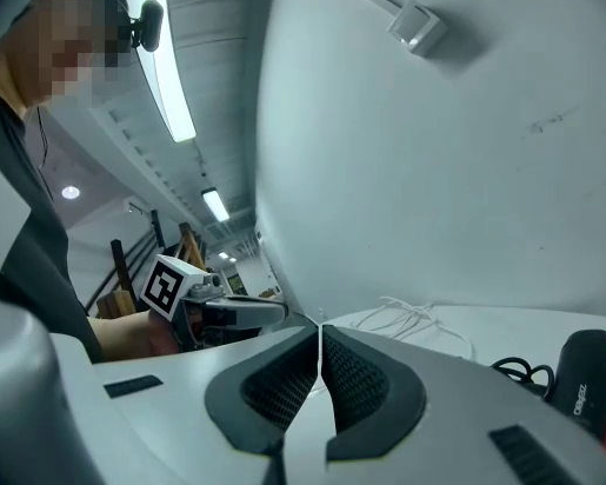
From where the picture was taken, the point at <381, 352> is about 0.066 m away.
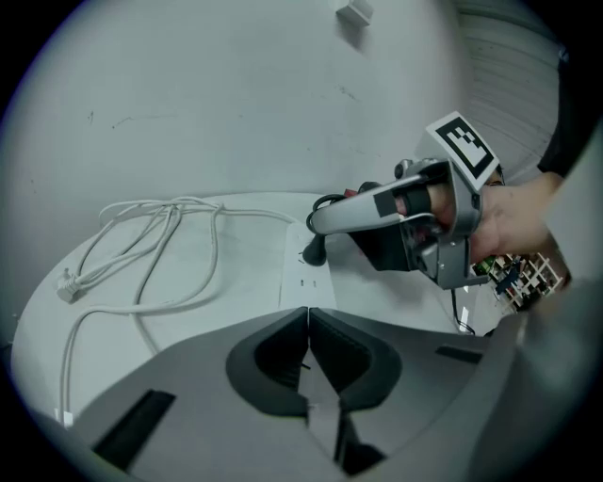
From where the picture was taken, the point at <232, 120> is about 0.219 m away.
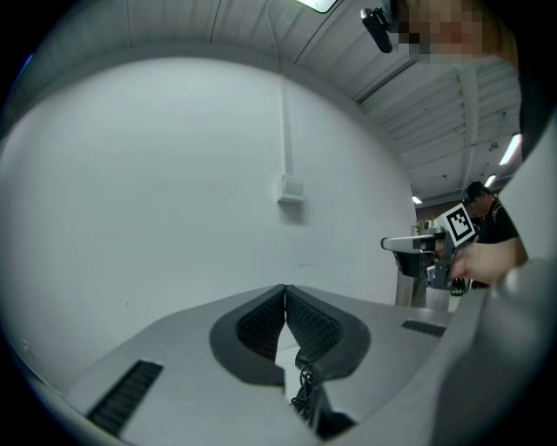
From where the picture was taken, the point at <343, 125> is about 0.729 m away.
